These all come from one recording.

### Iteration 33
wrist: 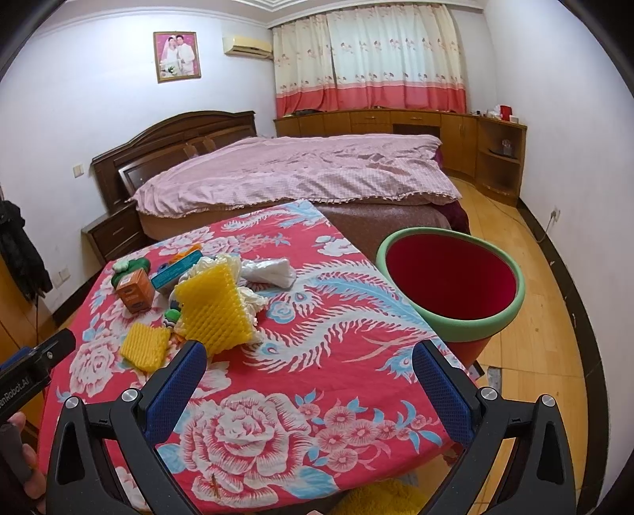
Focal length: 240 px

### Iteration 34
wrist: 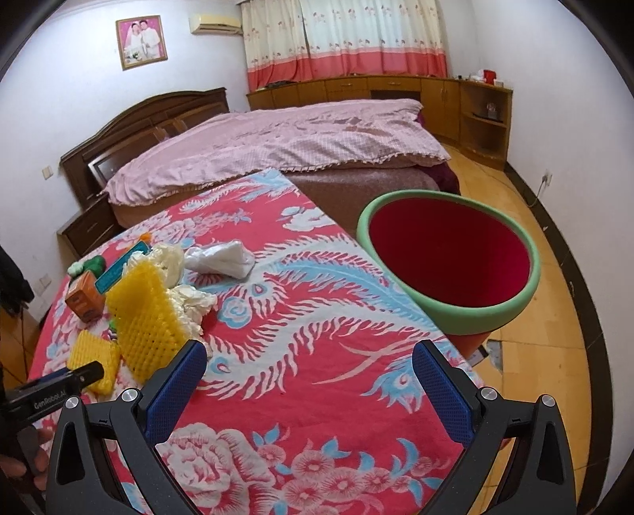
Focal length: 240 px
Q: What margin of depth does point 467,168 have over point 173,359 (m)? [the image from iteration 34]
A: roughly 1.576 m
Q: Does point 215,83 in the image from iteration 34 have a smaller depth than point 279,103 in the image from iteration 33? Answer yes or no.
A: yes
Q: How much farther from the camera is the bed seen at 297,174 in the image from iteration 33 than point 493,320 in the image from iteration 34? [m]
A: 0.757 m
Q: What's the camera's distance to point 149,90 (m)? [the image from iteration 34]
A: roughly 1.455 m
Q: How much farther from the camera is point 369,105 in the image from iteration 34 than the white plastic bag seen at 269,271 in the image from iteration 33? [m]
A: 1.153 m
